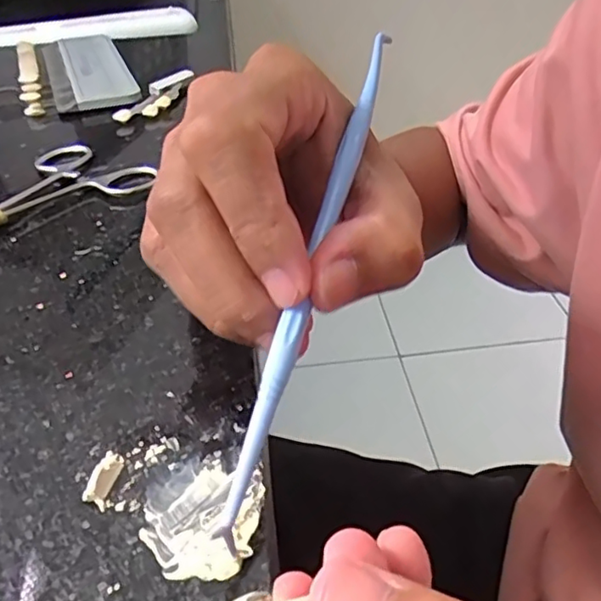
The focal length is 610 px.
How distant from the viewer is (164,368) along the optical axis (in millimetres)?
186

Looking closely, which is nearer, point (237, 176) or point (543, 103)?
point (237, 176)

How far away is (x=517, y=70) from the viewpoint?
0.359 m

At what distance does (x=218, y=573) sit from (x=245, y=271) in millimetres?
70

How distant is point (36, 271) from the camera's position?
227 millimetres

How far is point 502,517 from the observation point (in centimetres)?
44.1

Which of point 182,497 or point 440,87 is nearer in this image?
point 182,497

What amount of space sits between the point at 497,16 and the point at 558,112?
5.103ft

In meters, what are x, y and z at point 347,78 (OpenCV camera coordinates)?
(0.117, -0.552, 1.505)

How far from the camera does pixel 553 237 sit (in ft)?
1.172

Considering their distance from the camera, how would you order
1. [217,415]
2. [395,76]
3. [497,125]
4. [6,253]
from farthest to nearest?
[395,76] → [497,125] → [6,253] → [217,415]

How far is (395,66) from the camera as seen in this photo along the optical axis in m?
1.610

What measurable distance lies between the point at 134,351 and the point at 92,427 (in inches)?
1.24

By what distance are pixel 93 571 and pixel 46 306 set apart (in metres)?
0.105

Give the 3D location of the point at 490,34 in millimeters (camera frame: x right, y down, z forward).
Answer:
(526, -738, 1680)

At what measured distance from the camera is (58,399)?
0.177m

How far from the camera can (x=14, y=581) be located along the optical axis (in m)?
0.134

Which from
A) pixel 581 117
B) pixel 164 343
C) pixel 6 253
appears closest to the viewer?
pixel 164 343

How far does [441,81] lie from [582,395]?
1.529 m

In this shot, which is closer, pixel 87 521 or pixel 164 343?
pixel 87 521

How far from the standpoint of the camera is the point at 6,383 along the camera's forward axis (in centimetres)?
18.2

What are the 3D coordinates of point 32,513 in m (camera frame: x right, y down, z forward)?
(-0.065, 0.052, 0.147)

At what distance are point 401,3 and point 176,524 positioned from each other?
1.648 meters
